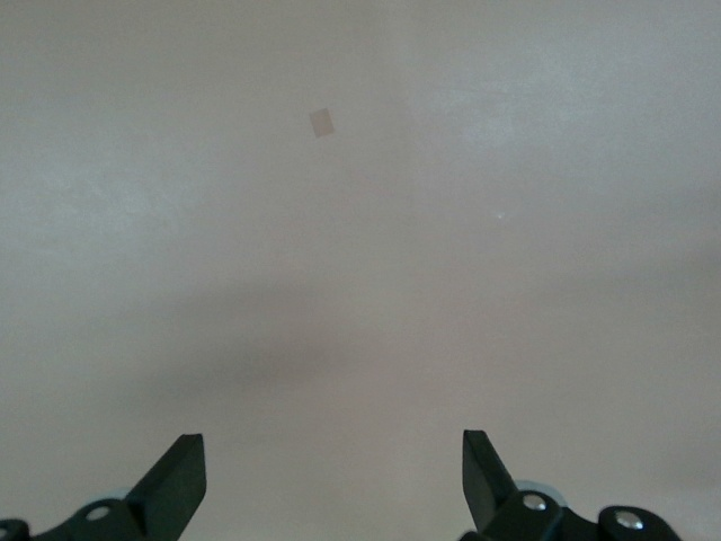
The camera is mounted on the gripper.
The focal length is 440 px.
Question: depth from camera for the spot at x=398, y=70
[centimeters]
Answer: 51.0 centimeters

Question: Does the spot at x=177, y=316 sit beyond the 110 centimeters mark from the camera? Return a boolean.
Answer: false

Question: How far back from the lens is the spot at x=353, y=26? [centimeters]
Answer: 50.2 centimeters

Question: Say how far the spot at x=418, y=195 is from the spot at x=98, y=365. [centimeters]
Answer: 48.5 centimeters

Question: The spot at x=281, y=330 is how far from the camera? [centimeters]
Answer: 57.5 centimeters

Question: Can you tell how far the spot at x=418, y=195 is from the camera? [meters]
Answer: 0.538 meters

